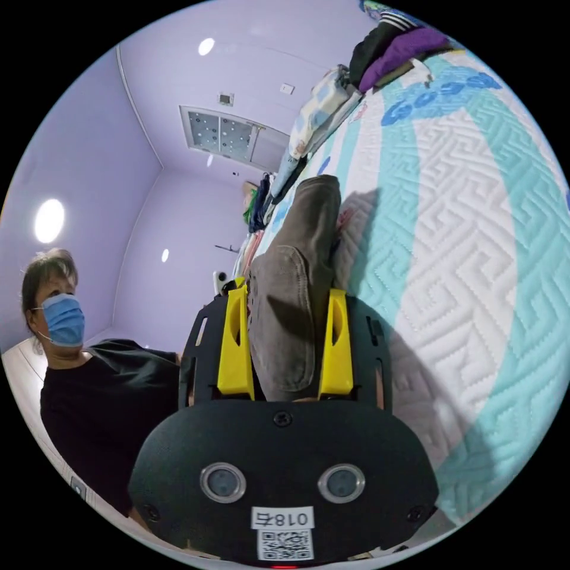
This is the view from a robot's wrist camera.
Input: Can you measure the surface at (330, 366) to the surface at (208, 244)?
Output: 3.01 metres
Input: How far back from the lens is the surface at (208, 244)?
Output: 2.61 metres
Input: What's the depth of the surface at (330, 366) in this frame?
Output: 0.07 metres
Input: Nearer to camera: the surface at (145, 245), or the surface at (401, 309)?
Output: The surface at (401, 309)
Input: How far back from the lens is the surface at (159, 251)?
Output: 2.29 metres
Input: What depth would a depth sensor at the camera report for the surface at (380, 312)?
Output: 0.11 metres
